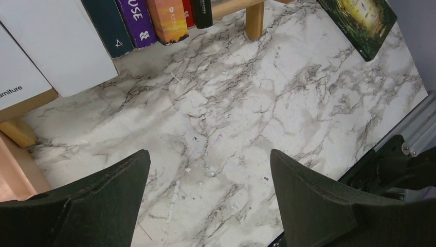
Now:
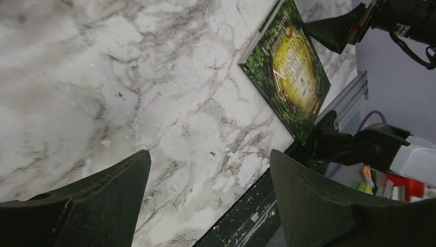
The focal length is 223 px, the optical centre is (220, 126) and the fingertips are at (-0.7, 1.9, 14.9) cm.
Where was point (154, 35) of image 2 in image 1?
[214, 97]
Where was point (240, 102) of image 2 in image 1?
[286, 135]
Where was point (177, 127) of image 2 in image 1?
[235, 158]
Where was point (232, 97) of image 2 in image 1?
[278, 132]
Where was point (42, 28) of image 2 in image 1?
[154, 105]
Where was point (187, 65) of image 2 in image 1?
[239, 113]
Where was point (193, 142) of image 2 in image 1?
[248, 169]
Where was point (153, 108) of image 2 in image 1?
[217, 145]
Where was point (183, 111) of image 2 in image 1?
[239, 146]
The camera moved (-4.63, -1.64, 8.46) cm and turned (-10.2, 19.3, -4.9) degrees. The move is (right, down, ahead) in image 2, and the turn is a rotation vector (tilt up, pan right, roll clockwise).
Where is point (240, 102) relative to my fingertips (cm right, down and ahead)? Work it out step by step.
Match in image 1: (286, 135)
Lens distortion: small
Corrected for the turn = (286, 135) rotated by (10.2, -19.3, 4.9) degrees = (210, 97)
Parallax in x = 210 - 240 = -30 px
Pixels from centre = 210 - 220 = -10 px
Depth = (focal length * move right - pixels from centre * move ahead) / parallax = (223 * (-4.63) - (-10) * 8.46) / (-30) = (-1032.49 - (-84.6)) / (-30) = -947.89 / (-30) = 31.6 cm
Right of the camera = (x - centre x) * depth / focal length = (240 - 220) * 31.6 / 223 = 2.8 cm
Down from the camera = (y - centre y) * depth / focal length = (102 - 126) * 31.6 / 223 = -3.4 cm
Offset = (right, down, depth) - fingertips = (2.8, -3.4, 31.6) - (-0.7, 1.9, 14.9) = (3.5, -5.3, 16.7) cm
Would closing now pinch that exact spot? no
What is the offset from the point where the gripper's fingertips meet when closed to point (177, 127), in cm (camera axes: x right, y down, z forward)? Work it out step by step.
Match in image 1: (235, 158)
Lens distortion: small
Corrected for the turn = (235, 158) rotated by (10.2, -19.3, 4.9) degrees = (157, 116)
Parallax in x = 157 - 177 = -20 px
Pixels from centre = 157 - 220 = -63 px
Depth = (focal length * move right - pixels from centre * move ahead) / parallax = (223 * (-4.63) - (-63) * 8.46) / (-20) = (-1032.49 - (-532.98)) / (-20) = -499.51 / (-20) = 25.0 cm
Right of the camera = (x - centre x) * depth / focal length = (177 - 220) * 25.0 / 223 = -4.8 cm
Down from the camera = (y - centre y) * depth / focal length = (127 - 126) * 25.0 / 223 = 0.1 cm
Offset = (right, down, depth) - fingertips = (-4.8, 0.1, 25.0) - (-0.7, 1.9, 14.9) = (-4.1, -1.8, 10.1) cm
Would closing now pinch that exact spot? no
